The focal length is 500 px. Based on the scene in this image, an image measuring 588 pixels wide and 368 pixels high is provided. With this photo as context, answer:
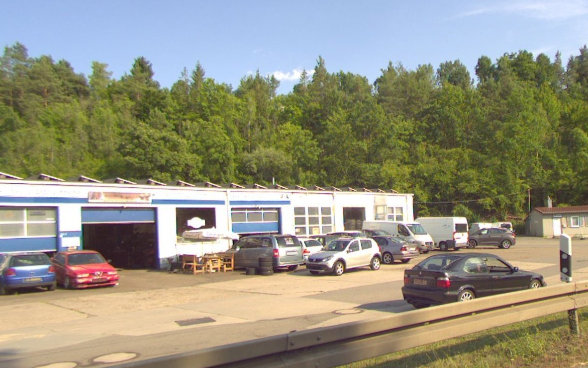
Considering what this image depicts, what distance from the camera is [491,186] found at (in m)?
65.7

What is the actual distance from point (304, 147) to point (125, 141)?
22.7 m

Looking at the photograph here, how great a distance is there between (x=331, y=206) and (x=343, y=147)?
36985 millimetres

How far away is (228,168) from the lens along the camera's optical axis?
2802 inches

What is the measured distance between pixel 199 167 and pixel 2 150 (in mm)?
25591

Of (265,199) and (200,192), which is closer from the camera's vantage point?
(200,192)

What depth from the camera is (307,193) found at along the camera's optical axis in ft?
111

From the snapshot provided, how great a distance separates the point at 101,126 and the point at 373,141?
4164 centimetres

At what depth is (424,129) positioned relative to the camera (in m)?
78.3

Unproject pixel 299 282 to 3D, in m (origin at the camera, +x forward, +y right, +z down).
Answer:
(19.12, 0.24, 3.64)

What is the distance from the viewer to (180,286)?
2007 cm

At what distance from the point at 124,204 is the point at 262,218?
28.2 feet

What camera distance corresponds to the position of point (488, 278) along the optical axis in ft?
36.8

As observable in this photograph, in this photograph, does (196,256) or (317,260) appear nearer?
(317,260)

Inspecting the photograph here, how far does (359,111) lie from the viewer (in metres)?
72.8

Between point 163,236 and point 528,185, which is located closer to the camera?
point 163,236

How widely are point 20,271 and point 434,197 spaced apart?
59808 millimetres

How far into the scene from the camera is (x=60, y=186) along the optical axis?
24.4m

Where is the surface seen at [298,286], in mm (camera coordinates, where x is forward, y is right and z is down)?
(17747, 186, 3514)

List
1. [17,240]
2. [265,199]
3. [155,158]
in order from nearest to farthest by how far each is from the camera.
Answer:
[17,240], [265,199], [155,158]

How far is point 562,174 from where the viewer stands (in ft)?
217

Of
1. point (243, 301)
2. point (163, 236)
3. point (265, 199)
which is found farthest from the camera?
point (265, 199)

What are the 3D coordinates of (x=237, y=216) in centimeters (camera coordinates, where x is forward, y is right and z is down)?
(3066, -330, 188)
